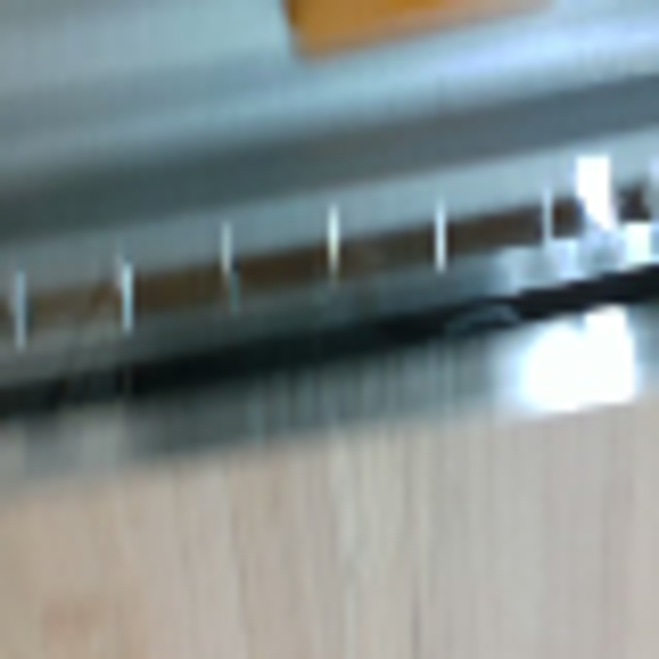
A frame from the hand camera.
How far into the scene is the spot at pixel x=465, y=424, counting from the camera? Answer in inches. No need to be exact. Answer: 13
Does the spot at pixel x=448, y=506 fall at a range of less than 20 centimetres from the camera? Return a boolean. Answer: False
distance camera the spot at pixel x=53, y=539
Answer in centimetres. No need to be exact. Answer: 33
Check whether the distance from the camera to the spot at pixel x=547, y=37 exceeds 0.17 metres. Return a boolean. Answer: True
